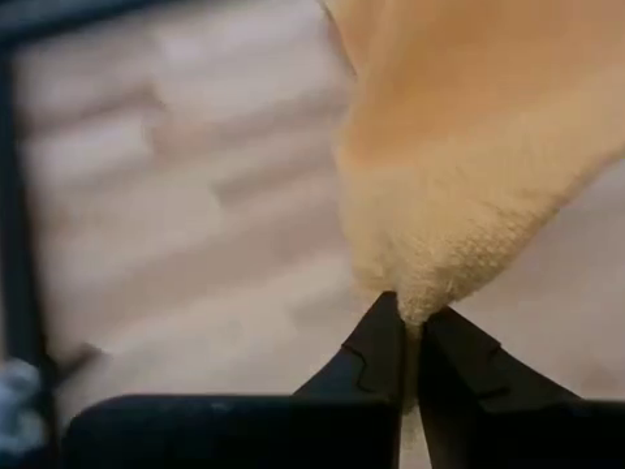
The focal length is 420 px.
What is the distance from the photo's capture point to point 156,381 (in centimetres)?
29.1

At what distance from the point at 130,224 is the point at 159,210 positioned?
0.023 metres

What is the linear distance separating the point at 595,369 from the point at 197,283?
0.283 metres

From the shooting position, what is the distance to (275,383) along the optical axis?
0.283 m

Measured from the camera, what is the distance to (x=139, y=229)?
0.329 metres

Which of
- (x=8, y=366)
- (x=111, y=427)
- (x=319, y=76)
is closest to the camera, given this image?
(x=111, y=427)

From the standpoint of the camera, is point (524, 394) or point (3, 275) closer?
point (524, 394)

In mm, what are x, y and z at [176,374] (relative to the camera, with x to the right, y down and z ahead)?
(-90, 94, 291)

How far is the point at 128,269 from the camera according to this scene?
0.319 m

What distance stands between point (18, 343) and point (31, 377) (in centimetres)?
2.7

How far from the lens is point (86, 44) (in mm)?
394

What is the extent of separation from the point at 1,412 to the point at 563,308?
1.208 ft

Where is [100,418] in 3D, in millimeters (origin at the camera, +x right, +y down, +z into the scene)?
(-18, 15, 37)

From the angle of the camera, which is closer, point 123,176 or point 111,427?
point 111,427

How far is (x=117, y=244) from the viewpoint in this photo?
327 mm

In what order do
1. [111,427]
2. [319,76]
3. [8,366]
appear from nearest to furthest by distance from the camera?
[111,427] < [8,366] < [319,76]

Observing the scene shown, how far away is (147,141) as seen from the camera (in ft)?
1.166

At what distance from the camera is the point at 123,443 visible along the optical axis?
3.7 cm

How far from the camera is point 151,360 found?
296 millimetres

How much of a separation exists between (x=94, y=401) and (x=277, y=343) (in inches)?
4.91

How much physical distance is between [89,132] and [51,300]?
139 millimetres

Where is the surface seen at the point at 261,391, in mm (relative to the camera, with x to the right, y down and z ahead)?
(-33, 104, 282)
